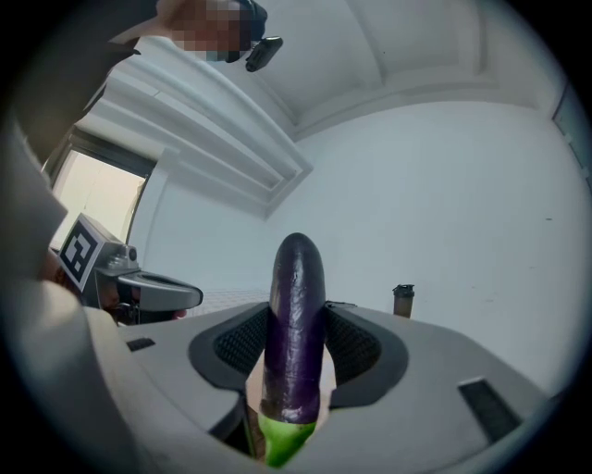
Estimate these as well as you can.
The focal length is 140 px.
nearest to cam (the spot at pixel (280, 350)|the spot at pixel (371, 148))	The spot at pixel (280, 350).
how much farther the spot at pixel (393, 177) is than the spot at pixel (283, 356)	69.7cm.
the eggplant at (296, 318) depth estimate	9.0cm.
more distant: the spot at pixel (391, 271) or the spot at pixel (189, 237)	The spot at pixel (189, 237).
Euclidean the spot at pixel (189, 237)–the eggplant at (296, 318)	106.1cm.
